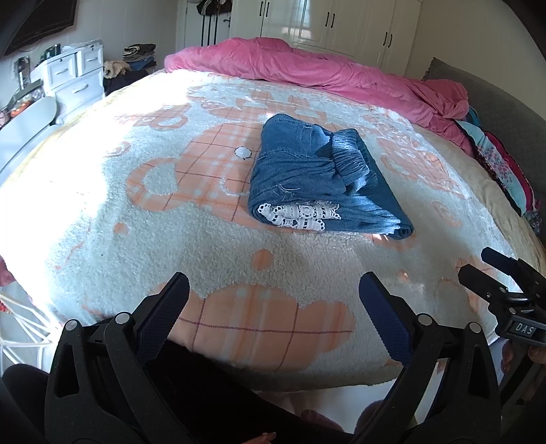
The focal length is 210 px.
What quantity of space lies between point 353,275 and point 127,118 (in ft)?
1.666

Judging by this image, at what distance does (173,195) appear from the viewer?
213 millimetres

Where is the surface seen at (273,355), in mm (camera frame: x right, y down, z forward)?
(0, 109, 143)

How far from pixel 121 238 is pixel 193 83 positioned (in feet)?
2.000

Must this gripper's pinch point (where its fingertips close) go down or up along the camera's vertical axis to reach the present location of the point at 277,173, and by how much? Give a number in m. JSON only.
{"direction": "up", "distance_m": 0.076}

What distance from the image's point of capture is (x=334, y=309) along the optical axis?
0.161 meters

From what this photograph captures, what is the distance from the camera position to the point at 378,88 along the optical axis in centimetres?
70.8

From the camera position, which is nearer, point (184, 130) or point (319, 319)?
point (319, 319)

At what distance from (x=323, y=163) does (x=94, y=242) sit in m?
0.258

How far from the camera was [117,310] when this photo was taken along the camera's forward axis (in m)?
0.135

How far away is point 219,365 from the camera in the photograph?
140mm

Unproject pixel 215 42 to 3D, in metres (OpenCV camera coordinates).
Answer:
(-0.858, -2.608, 2.237)

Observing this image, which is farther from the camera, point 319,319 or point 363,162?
point 363,162

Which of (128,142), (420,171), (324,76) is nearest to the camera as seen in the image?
(128,142)

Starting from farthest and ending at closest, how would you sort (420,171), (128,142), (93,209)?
(420,171) → (128,142) → (93,209)

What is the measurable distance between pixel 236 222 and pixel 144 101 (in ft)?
1.635

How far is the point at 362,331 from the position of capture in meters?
0.152

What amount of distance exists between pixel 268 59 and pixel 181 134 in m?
0.616

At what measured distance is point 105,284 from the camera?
14.1cm

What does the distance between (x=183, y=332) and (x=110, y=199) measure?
6.73 inches

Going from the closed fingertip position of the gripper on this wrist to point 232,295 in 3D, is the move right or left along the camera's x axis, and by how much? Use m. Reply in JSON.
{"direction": "left", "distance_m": 0.032}

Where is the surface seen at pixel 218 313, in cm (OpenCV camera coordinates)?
(-4.4, 7.6, 15.1)

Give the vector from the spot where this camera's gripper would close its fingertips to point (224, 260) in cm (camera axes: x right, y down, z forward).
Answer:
(-4.2, 0.1, 4.5)

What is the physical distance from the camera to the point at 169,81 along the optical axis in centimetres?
57.0

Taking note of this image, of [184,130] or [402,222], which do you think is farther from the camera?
[184,130]

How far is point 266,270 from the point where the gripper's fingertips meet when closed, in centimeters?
4.6

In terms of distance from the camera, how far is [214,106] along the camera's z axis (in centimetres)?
41.5
